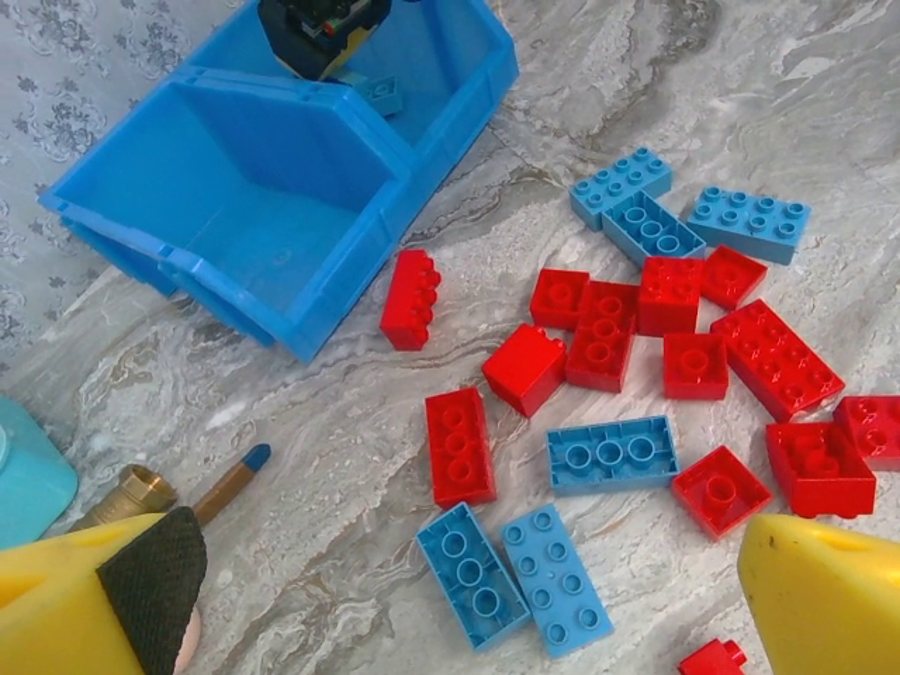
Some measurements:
> Figure out the length of the red lego near (779, 369). [millimeters] A rough figure will do.
64 millimetres
> How wide must the gripper open to fit around the red lego near (779, 369)? [millimeters] A rough figure will do.
36 millimetres
> Depth of the red lego near (779, 369) from the viewer? [millimeters] A rough figure will do.
282 millimetres
